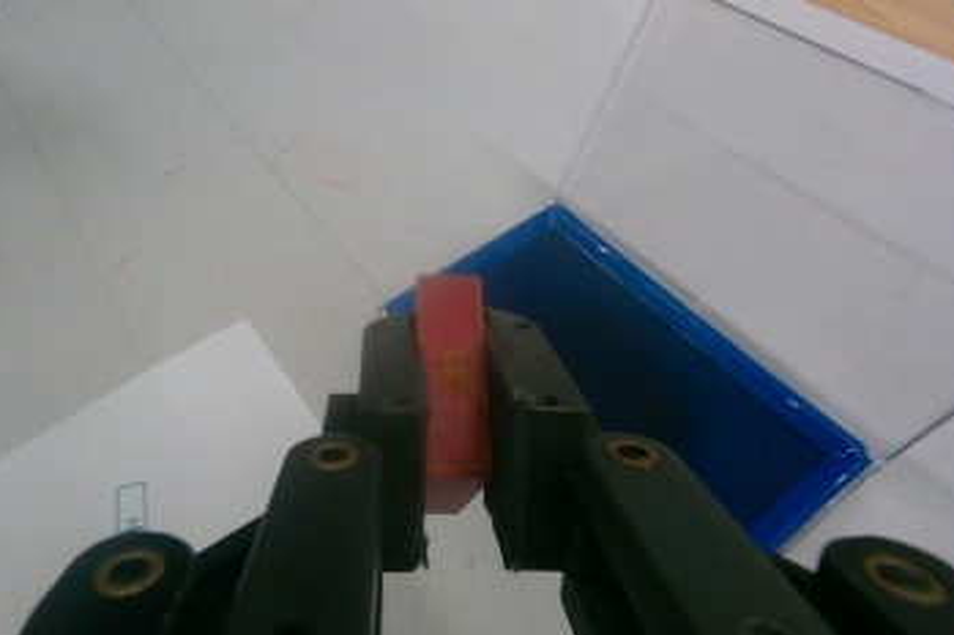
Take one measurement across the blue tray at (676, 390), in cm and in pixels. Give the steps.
Actual size ~ 13.0 cm
Edge pixels: (491, 244), (821, 505)
Apparent size = sqrt((821 - 491)**2 + (505 - 244)**2) = 421 px
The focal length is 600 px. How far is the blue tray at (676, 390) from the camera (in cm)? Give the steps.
Depth = focal length * actual size / apparent size = 600 * 13.0 / 421 = 18.5 cm
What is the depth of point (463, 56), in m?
0.323
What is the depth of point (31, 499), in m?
0.202
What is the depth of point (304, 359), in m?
0.224
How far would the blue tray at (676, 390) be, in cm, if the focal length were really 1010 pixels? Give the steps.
Depth = focal length * actual size / apparent size = 1010 * 13.0 / 421 = 31.2 cm
